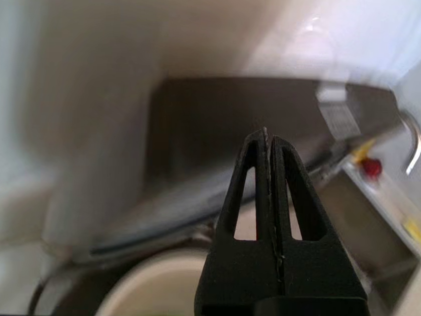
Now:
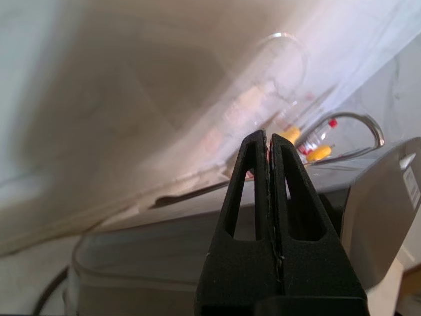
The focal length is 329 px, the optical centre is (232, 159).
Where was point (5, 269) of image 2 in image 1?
[32, 252]
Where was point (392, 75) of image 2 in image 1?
out of view
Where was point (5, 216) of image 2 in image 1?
[26, 203]
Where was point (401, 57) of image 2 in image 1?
out of view
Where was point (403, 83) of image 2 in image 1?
out of view
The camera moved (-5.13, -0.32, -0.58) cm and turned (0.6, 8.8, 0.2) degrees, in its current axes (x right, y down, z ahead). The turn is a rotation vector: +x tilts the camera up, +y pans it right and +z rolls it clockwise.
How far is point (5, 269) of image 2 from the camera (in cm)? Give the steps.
In image 1: (32, 252)
Lens distortion: small
Corrected for the turn = (32, 252) rotated by (-0.6, -8.8, -0.2) degrees = (-45, 268)
Parallax in x = -45 - 5 = -50 px
Pixels from centre = -45 - 232 = -277 px
Depth = (focal length * move right - pixels from centre * move ahead) / parallax = (329 * (-5.13) - (-277) * (-0.58)) / (-50) = (-1687.77 - 160.66) / (-50) = -1848.43 / (-50) = 37.0 cm
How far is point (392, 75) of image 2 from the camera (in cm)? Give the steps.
In image 1: out of view, so can't triangulate
Depth ~ 85.7 cm
